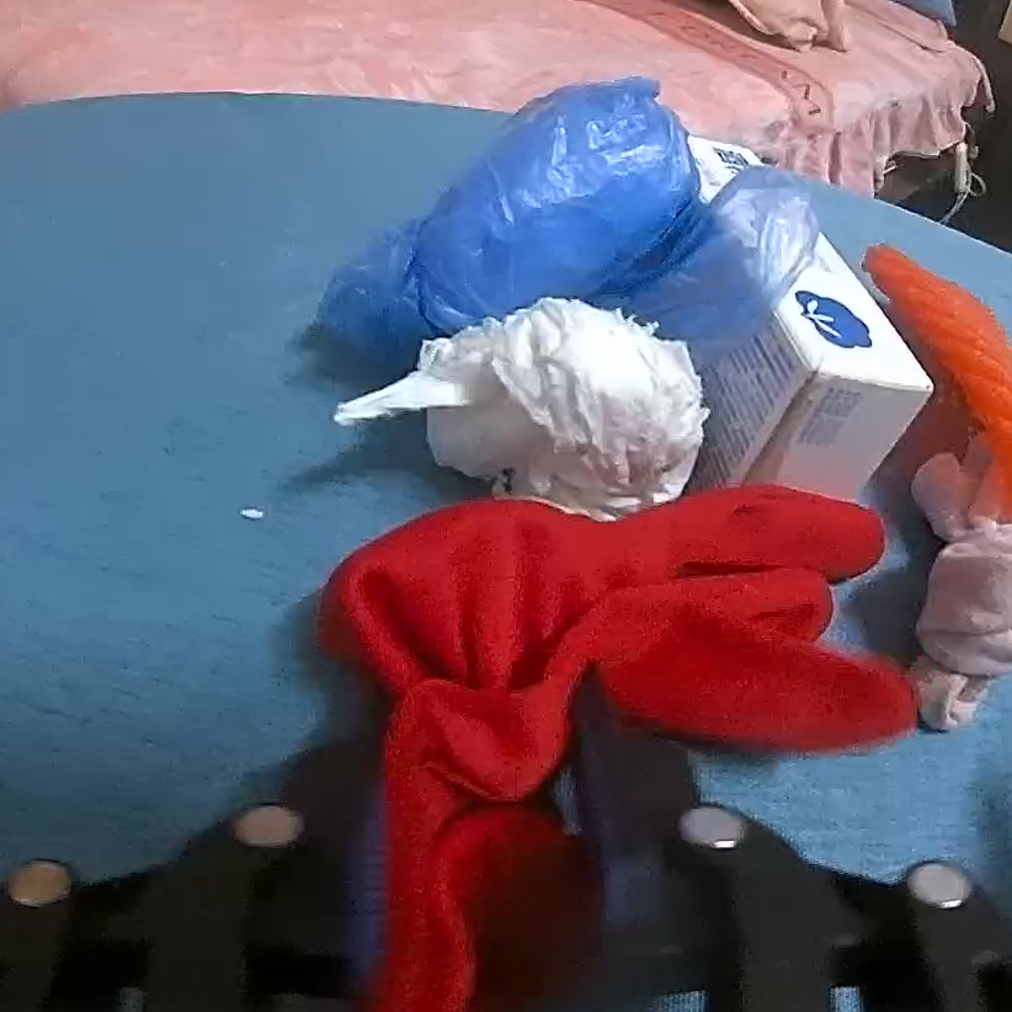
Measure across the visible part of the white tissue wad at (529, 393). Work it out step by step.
Real size ≈ 5.4 cm
Edge pixels: (420, 357), (698, 450)
Size in pixels = √((698 - 420)² + (450 - 357)²) = 293 px
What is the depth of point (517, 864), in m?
0.10
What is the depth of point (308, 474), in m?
0.16
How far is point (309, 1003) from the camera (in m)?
0.10
